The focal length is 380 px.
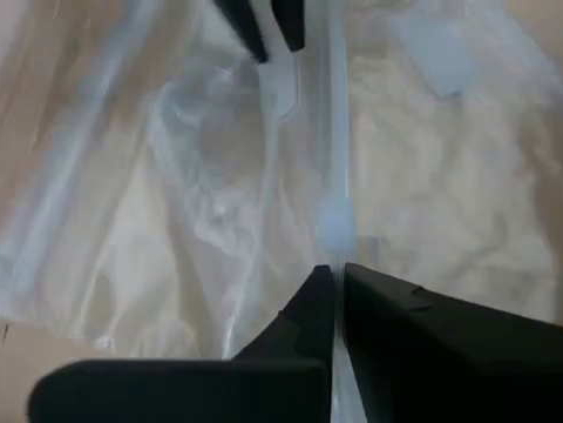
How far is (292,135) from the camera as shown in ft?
0.479

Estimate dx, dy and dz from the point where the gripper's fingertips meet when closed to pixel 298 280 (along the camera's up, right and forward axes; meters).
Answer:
(-0.004, -0.010, 0.022)

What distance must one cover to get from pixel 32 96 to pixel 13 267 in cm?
7.5

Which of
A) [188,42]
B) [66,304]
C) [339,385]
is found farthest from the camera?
[188,42]

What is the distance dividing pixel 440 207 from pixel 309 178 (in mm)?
48

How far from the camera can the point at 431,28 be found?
5.96 inches

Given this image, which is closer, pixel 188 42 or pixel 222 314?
pixel 222 314

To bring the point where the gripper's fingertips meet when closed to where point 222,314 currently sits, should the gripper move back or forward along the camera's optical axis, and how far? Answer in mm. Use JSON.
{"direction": "forward", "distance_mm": 20}

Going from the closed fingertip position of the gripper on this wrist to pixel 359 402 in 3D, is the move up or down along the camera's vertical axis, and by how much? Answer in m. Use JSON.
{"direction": "down", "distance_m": 0.040}

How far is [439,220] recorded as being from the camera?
0.128 m

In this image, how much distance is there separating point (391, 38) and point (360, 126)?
0.138ft

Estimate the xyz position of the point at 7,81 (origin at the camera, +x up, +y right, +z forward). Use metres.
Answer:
(0.058, -0.122, 0.174)

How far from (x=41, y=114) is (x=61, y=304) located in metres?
0.083

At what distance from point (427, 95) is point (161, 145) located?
105 millimetres

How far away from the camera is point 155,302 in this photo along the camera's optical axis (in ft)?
0.437

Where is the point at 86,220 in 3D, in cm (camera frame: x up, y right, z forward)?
(-0.3, -7.4, 14.7)

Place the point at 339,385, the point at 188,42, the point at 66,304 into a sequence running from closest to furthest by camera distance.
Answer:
the point at 339,385
the point at 66,304
the point at 188,42

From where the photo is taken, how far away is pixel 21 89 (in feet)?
0.563

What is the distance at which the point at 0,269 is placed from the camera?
146mm

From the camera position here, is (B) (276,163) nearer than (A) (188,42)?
Yes

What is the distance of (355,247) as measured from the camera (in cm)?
13.0

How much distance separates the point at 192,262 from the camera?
13.6 cm

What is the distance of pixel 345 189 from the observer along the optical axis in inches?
5.38

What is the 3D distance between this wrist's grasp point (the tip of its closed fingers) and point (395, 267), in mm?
29

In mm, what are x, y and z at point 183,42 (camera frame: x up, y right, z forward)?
(73, -42, 166)

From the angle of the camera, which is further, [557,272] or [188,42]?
[188,42]
